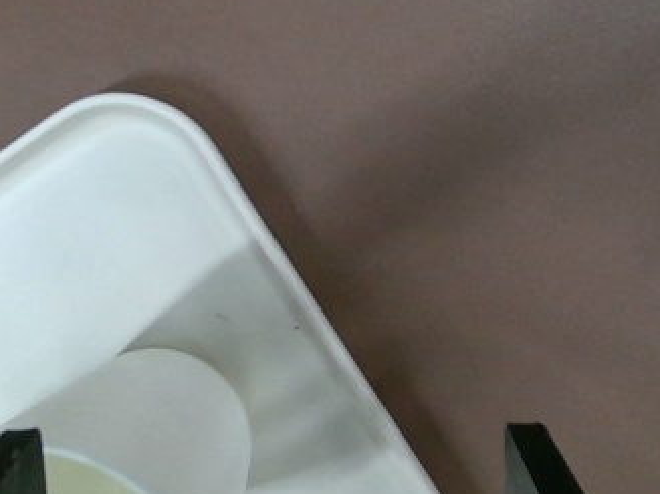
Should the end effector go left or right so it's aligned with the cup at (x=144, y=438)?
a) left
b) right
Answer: a
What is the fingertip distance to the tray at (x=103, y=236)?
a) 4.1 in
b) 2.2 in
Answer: a
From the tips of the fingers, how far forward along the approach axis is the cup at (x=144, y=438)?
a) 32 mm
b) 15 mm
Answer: b
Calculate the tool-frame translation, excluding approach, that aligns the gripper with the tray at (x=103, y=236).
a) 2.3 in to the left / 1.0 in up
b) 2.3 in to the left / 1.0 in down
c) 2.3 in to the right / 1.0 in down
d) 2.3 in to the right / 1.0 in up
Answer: a
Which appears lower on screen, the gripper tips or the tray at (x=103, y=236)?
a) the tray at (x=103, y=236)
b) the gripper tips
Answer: b
